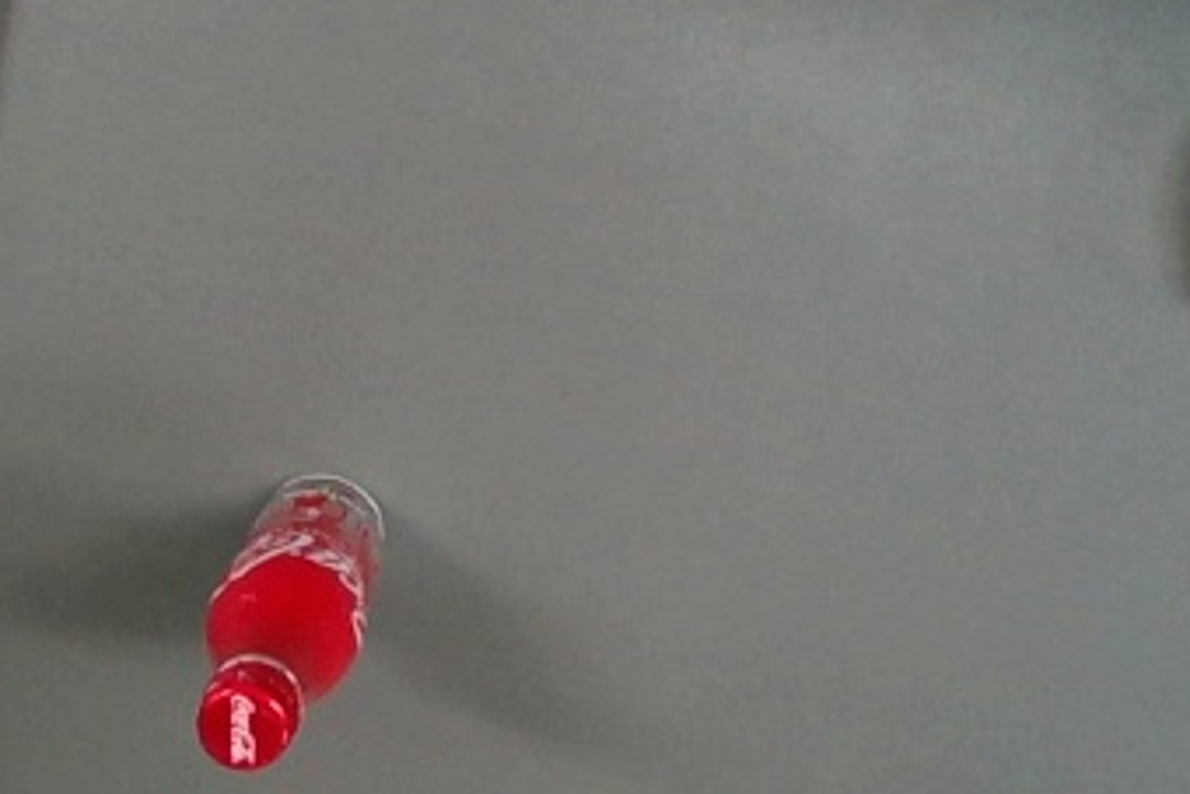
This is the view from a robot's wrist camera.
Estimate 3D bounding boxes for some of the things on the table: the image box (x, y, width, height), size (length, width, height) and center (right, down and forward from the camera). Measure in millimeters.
1. red soda bottle: [196, 476, 186, 294], [48, 42, 189], [-102, 66, 465] mm

